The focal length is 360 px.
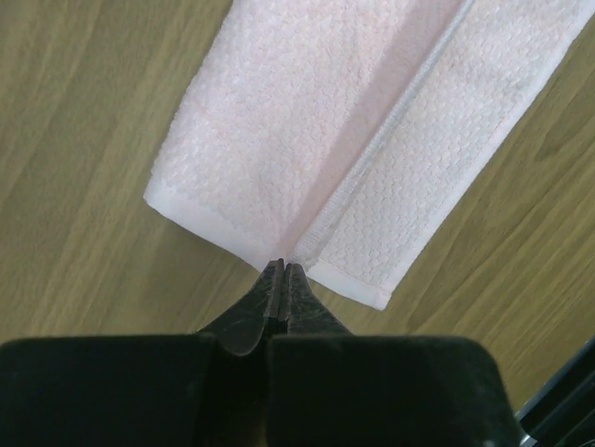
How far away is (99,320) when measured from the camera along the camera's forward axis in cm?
20.7

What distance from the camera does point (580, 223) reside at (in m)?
0.201

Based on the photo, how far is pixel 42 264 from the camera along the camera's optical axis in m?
0.195

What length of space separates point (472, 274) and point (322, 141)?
0.116m

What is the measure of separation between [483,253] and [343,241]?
8.1 cm

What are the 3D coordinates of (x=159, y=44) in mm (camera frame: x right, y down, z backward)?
(-64, -83, -163)

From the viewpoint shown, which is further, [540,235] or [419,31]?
[540,235]

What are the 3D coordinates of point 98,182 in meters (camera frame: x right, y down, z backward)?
(-0.102, -0.023, -0.182)

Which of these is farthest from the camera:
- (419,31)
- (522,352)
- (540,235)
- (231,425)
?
(522,352)

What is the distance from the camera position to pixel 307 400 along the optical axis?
0.031m

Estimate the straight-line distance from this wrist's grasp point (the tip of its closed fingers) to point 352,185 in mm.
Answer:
59

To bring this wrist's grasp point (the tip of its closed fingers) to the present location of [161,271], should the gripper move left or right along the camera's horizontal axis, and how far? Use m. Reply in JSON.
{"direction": "left", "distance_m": 0.070}

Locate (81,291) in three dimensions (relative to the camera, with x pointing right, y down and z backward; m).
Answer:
(-0.122, 0.035, -0.200)

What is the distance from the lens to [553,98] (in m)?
0.179

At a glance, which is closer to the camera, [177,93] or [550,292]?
[177,93]

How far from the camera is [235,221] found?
188mm

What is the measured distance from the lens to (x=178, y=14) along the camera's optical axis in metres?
0.160

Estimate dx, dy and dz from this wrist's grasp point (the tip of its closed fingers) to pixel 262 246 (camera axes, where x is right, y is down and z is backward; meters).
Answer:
(-0.014, -0.007, -0.043)

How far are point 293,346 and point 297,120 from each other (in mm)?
154

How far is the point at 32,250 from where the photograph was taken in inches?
7.55

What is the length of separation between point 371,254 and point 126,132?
13.9 centimetres

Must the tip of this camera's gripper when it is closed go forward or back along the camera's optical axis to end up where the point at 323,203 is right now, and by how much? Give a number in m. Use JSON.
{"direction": "forward", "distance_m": 0.034}

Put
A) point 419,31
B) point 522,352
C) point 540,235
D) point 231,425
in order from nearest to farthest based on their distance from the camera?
point 231,425 → point 419,31 → point 540,235 → point 522,352

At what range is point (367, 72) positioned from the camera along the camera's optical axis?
0.554ft

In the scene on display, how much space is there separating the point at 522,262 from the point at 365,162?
11.1 cm

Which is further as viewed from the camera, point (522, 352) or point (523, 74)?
point (522, 352)

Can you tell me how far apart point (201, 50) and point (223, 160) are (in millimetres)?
50
